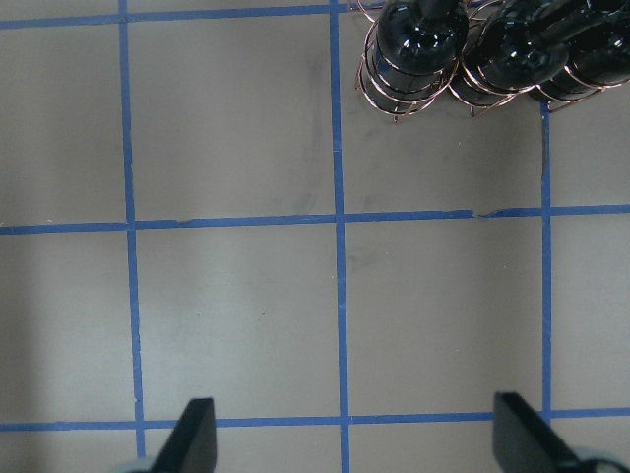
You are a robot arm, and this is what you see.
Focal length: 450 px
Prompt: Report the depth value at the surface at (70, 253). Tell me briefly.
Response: About 53.9 cm from the camera.

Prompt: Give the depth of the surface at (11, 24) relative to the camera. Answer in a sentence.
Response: Its depth is about 52.6 cm.

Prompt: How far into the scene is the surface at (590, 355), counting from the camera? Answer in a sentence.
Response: I'd say 53.5 cm.

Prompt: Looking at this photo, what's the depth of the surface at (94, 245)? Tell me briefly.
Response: Close to 53.8 cm.

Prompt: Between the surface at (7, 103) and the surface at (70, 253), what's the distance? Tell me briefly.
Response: About 19.0 cm.

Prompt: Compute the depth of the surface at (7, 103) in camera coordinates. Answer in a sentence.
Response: The camera is 53.1 cm from the surface at (7, 103).

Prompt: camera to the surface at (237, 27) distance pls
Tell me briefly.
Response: About 52.3 cm.

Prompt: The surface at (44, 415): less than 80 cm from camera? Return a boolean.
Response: True

